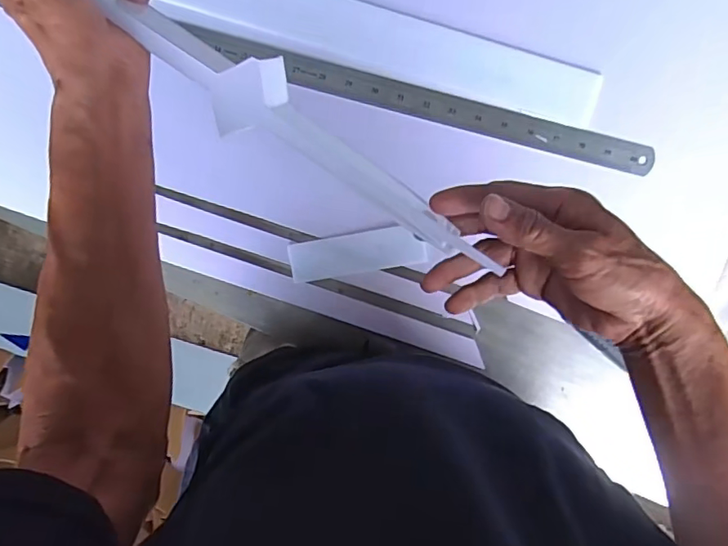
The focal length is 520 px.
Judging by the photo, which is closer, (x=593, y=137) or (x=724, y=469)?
(x=724, y=469)

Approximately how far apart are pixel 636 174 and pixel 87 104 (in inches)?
18.37

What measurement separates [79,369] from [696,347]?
0.354 meters

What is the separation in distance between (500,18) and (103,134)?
0.409 metres

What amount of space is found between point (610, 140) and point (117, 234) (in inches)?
17.30

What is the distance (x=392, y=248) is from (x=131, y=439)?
0.290m

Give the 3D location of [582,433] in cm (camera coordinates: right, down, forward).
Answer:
(22.0, 16.3, 53.0)

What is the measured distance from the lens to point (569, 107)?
50.2 centimetres

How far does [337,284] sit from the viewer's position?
522mm

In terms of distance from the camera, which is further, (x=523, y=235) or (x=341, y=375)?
(x=341, y=375)

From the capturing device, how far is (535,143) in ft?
1.632

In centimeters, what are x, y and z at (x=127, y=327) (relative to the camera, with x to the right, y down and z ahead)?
(-14.1, 3.3, 31.0)

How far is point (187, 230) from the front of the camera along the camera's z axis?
510 millimetres

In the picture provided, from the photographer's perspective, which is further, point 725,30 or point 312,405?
point 725,30

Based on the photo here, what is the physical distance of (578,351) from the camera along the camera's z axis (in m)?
0.517

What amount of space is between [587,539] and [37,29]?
0.414 meters

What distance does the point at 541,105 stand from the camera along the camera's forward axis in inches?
19.99

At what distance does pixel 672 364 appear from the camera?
1.025 ft

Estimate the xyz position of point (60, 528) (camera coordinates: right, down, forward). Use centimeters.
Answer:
(-14.7, 12.4, 24.7)

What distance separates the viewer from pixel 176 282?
53.1 centimetres

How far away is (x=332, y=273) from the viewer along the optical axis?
0.516 m
